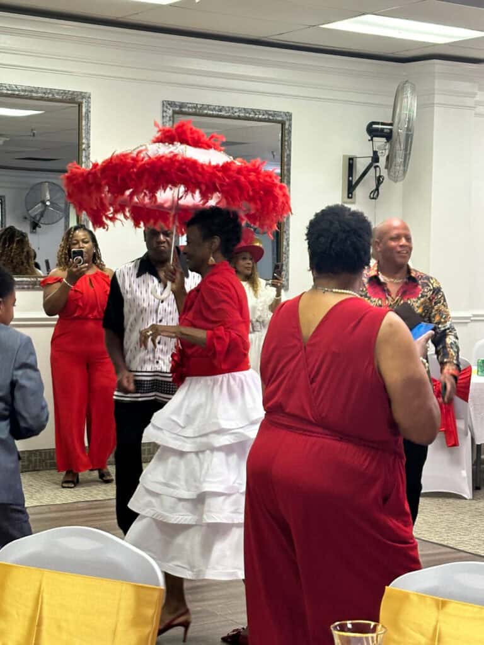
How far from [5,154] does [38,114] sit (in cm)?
36

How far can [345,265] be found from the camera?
2760mm

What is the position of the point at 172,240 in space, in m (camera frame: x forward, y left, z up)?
(4.16, 0.27, 0.32)

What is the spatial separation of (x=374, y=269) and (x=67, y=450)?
3.09 metres

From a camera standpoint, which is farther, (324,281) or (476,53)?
(476,53)

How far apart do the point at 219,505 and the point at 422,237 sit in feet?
17.8

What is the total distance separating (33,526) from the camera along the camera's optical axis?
5680mm

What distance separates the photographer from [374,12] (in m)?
6.89

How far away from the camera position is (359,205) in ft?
28.7

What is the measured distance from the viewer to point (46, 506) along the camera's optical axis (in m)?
6.23

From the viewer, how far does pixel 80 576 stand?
2.11 metres

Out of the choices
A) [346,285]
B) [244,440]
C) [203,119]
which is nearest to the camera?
[346,285]

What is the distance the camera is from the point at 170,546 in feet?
12.5

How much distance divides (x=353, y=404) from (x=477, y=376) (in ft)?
15.3

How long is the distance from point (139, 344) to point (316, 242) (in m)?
1.77

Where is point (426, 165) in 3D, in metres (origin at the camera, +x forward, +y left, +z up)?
(8.72, -1.52, 1.30)

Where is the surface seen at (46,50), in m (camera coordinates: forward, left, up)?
(7.18, 1.32, 1.85)

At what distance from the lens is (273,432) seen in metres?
2.79

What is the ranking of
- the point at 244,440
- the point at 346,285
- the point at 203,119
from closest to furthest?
the point at 346,285 → the point at 244,440 → the point at 203,119

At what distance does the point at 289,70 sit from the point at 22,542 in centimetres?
654

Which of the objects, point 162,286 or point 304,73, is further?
point 304,73

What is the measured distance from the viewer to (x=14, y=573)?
2133 millimetres

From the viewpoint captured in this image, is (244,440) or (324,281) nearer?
(324,281)
